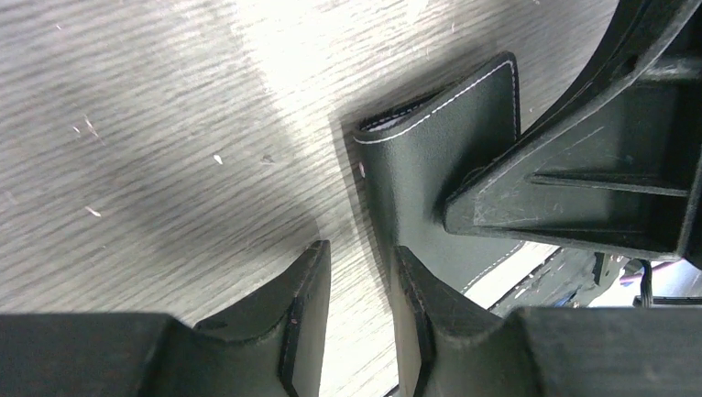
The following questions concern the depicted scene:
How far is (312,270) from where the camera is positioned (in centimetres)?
11.3

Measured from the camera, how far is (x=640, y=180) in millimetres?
136

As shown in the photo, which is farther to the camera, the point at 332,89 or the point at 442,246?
the point at 442,246

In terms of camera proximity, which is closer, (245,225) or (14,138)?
(14,138)

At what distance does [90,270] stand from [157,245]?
0.02 metres

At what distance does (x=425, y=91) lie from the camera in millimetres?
152

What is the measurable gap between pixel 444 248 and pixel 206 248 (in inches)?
4.14

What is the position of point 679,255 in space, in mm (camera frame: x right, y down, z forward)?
(112, 19, 129)

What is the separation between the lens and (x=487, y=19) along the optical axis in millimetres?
154

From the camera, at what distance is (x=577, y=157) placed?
14.4 cm

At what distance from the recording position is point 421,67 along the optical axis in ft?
0.48

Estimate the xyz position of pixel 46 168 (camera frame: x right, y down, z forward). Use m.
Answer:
(-0.073, -0.007, 0.096)

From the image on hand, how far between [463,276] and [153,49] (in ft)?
0.55

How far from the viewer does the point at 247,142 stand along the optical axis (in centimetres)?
12.1

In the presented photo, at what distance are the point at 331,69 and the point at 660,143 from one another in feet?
0.38

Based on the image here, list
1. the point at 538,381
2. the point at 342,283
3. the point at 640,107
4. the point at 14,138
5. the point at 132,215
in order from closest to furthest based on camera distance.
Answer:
the point at 538,381
the point at 14,138
the point at 132,215
the point at 640,107
the point at 342,283

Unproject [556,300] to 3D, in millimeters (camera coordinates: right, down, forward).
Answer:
(165, 82, 309)

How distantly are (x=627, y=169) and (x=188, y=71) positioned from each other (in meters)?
0.15

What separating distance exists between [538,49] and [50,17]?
17.9 centimetres

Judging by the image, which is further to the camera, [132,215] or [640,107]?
[640,107]

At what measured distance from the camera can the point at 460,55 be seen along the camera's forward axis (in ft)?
0.51

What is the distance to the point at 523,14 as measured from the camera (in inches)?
6.47

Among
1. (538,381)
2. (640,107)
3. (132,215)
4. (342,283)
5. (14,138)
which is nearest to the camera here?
(538,381)
